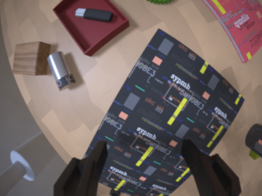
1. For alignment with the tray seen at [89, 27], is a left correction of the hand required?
Yes
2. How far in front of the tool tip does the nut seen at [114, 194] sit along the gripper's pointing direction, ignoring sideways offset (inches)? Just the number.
1.7
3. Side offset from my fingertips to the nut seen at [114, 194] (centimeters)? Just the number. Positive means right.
-5.3
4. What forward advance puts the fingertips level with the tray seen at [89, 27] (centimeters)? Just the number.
5.0
